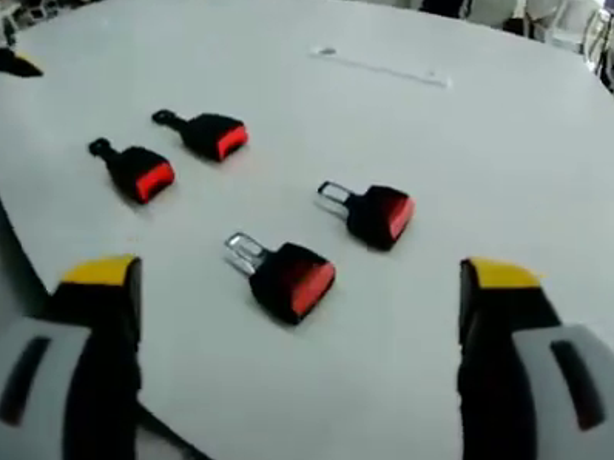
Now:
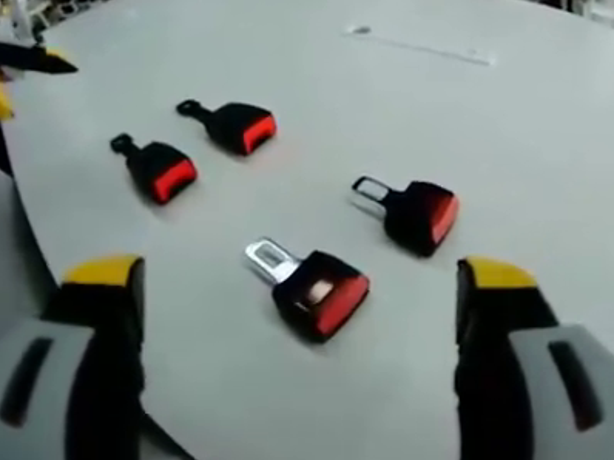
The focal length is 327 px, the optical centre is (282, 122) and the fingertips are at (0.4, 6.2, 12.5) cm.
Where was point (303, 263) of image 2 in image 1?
[275, 254]
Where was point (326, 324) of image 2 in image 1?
[298, 308]
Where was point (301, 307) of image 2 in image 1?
[275, 293]
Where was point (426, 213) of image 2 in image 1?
[384, 213]
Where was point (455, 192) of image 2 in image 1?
[410, 194]
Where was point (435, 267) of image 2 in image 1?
[393, 259]
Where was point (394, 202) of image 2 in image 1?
[355, 204]
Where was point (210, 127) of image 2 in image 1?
[185, 135]
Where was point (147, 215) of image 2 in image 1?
[128, 213]
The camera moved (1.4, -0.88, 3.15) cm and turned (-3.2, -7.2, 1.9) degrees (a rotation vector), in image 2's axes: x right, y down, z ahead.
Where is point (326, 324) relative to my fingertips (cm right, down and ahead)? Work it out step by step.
Same point in image 1: (298, 308)
Lens distortion: too large to triangulate
Depth ≈ 16.5 cm
Right of the camera ≈ 2.6 cm
Down from the camera ≈ 12.0 cm
From the fingertips = (right, down, depth) − fingertips = (2.6, 12.0, 16.5) − (0.4, 6.2, 12.5) = (2.2, 5.8, 4.0) cm
Is that point where the fingertips would close? no
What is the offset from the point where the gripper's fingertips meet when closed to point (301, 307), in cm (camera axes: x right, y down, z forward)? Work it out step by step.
Same point in image 1: (275, 293)
Lens distortion: too large to triangulate
Depth ≈ 17.2 cm
Right of the camera ≈ 1.1 cm
Down from the camera ≈ 11.0 cm
From the fingertips = (right, down, depth) − fingertips = (1.1, 11.0, 17.2) − (0.4, 6.2, 12.5) = (0.7, 4.8, 4.7) cm
Is that point where the fingertips would close? no
